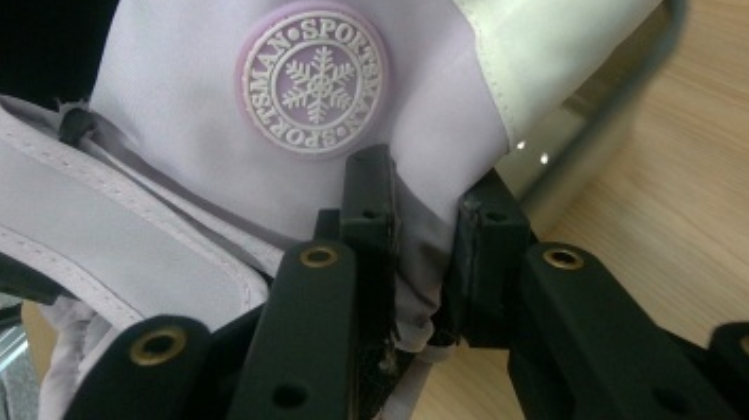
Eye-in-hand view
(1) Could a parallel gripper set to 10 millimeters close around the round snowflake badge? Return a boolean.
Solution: false
